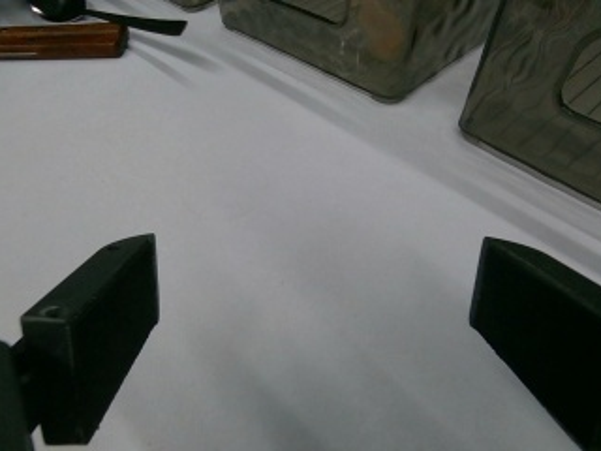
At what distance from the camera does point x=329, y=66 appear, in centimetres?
Approx. 22.9 cm

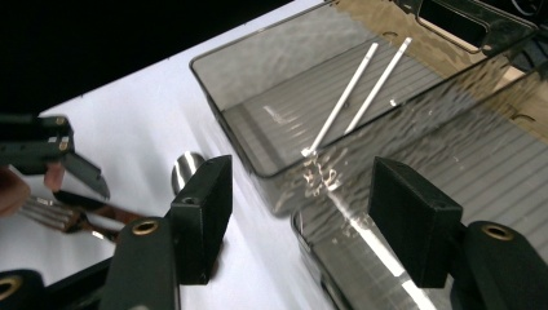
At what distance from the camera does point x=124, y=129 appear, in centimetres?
Approx. 33.5 cm

